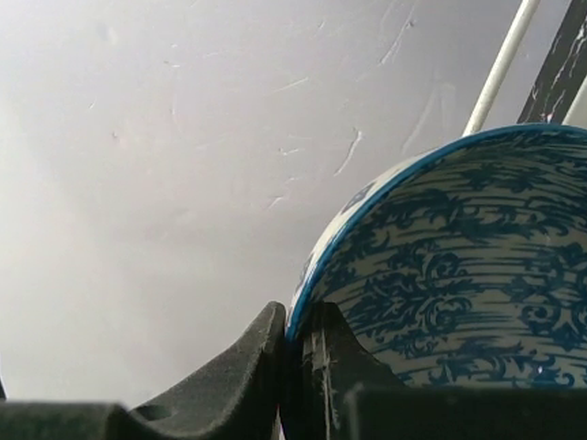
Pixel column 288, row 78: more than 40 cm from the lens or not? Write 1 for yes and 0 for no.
1
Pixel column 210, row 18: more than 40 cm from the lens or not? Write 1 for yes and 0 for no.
1
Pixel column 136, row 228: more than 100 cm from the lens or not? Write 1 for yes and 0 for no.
0
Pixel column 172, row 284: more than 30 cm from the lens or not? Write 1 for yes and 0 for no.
1
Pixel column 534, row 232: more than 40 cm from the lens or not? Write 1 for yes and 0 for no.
0
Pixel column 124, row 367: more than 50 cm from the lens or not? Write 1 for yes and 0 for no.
1
